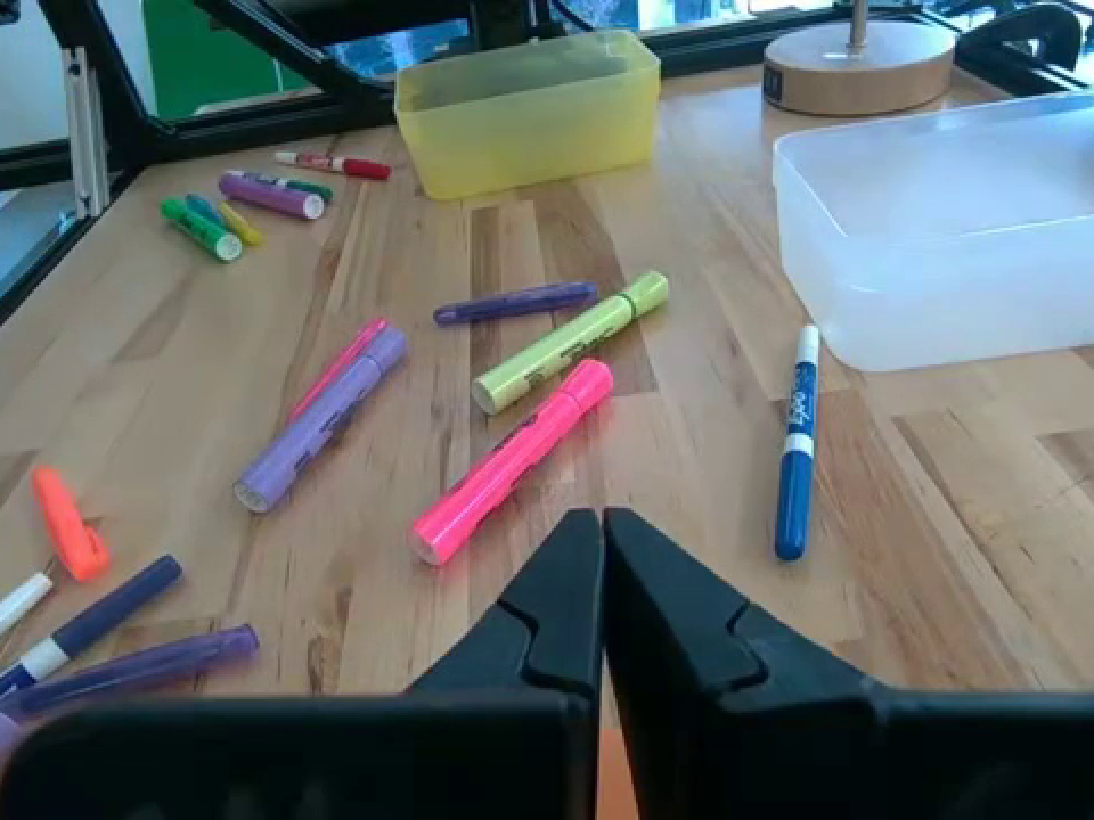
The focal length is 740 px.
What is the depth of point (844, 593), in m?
0.243
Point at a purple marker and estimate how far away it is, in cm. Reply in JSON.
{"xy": [272, 474], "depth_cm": 30.7}
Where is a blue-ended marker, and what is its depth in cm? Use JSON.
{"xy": [792, 511], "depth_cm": 25.8}
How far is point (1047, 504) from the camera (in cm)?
25.8
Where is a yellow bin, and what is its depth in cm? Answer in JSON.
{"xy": [518, 115], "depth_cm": 50.9}
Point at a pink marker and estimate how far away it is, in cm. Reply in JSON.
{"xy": [443, 527], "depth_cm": 27.1}
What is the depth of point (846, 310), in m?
0.310
